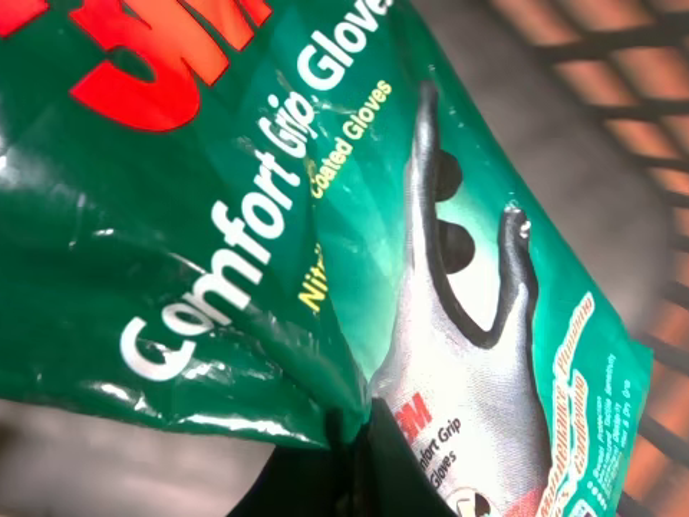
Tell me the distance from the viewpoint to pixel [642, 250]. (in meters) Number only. 0.234
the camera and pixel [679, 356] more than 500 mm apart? Nope.
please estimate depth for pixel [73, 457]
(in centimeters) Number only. 17.4
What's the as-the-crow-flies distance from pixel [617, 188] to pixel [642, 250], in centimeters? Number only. 3.3
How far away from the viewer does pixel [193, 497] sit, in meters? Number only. 0.192
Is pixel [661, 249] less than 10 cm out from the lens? Nope.
